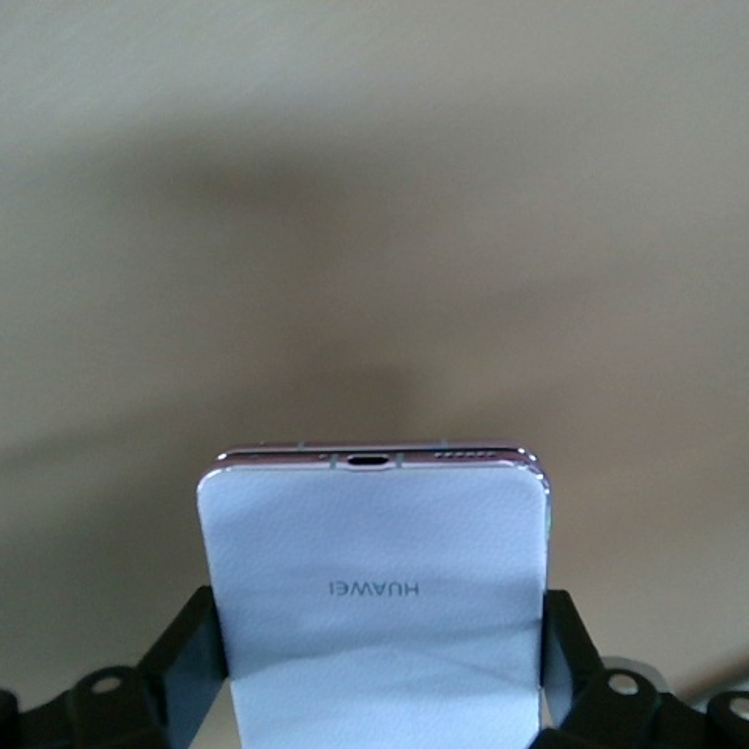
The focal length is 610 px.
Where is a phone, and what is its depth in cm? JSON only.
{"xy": [376, 570], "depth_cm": 13.3}
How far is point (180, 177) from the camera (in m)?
0.181
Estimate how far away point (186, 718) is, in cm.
12.6
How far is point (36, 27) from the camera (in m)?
0.158
